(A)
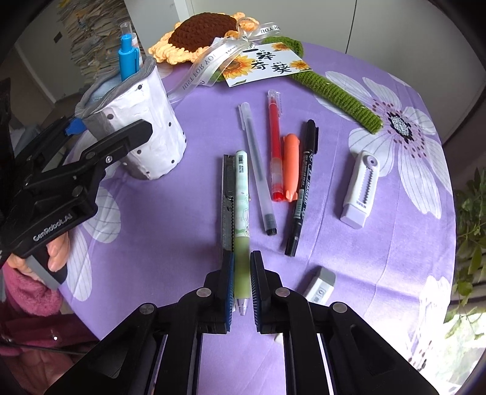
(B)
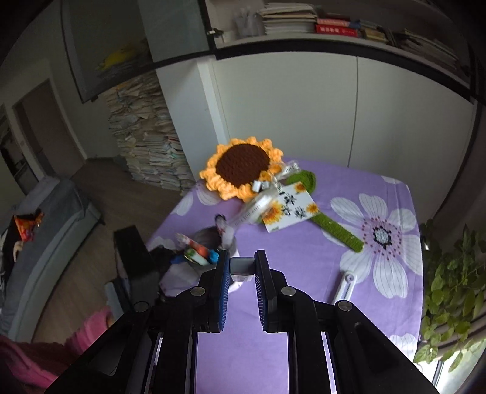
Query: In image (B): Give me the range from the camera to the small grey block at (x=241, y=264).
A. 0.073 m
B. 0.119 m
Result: B.
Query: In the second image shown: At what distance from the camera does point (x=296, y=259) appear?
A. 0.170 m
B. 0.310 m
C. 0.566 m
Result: B.
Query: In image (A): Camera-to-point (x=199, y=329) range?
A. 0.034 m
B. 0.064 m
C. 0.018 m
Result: B.
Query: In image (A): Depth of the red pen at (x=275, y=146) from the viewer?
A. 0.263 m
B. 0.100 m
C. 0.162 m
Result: C.
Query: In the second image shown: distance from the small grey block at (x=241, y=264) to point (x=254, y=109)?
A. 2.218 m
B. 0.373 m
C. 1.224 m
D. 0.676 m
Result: D.
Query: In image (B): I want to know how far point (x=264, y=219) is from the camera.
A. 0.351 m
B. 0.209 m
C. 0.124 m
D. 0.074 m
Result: A.
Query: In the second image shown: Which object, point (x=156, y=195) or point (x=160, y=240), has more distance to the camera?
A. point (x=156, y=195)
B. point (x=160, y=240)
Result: A.
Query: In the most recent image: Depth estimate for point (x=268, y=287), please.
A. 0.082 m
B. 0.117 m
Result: A.
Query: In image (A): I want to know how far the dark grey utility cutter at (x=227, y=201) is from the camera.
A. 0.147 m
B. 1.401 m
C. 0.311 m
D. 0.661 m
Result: A.
